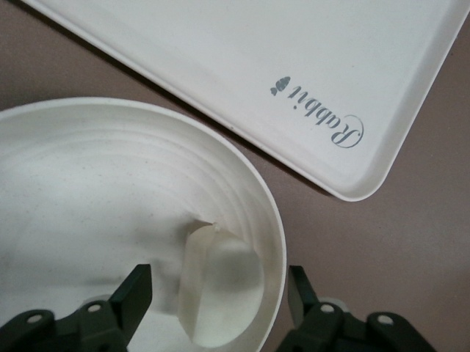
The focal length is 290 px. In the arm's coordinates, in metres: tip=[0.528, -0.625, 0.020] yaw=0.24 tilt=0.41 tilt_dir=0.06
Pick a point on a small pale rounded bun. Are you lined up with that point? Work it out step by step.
Small pale rounded bun: at (219, 289)
Spot straight below the gripper: (219, 286)
Gap right in the picture ≈ -0.005 m
Gap up in the picture ≈ 0.007 m
Picture right, in the arm's axes = (cos(yaw), sin(yaw)) = (cos(0.24), sin(0.24)) = (0.971, 0.238)
Picture up, in the arm's axes = (-sin(yaw), cos(yaw)) = (-0.238, 0.971)
Move = gap right × picture right + gap up × picture up = -0.005 × (0.971, 0.238) + 0.007 × (-0.238, 0.971) = (-0.007, 0.006) m
Goal = tip + move = (0.528, -0.625) + (-0.007, 0.006) = (0.521, -0.619) m
Length of the move = √((-0.007)² + 0.006²) = 0.009 m
Lined up (within 0.02 m)? 0.009 < 0.02, so yes
